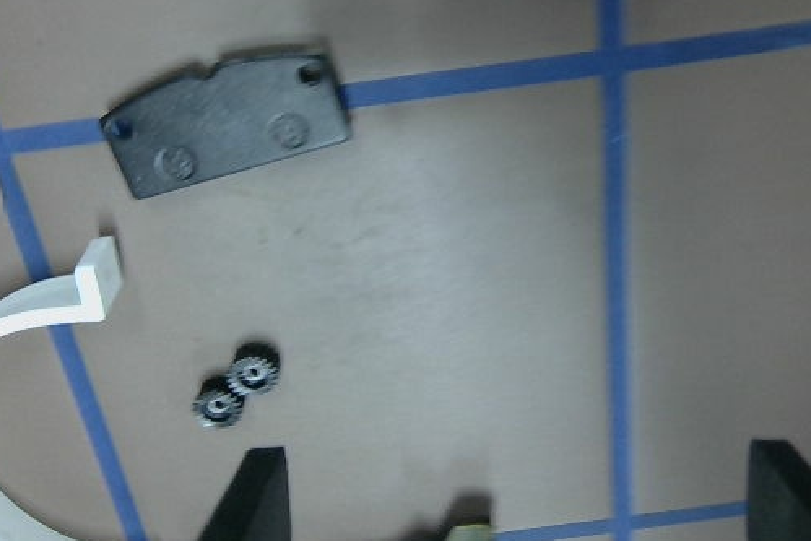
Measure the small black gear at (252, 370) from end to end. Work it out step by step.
Actual size ≈ 2.2 cm
Endpoints: (252, 343), (252, 393)
Size in pixels = 393 - 343 = 50 px
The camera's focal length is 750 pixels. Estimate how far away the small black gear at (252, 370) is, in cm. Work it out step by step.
Depth = focal length × actual size / size in pixels = 750 × 2.2 / 50 = 33.0 cm
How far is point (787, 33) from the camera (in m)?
0.292
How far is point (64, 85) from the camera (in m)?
0.287
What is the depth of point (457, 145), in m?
0.304
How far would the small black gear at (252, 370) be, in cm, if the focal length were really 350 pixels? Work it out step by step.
Depth = focal length × actual size / size in pixels = 350 × 2.2 / 50 = 15.4 cm
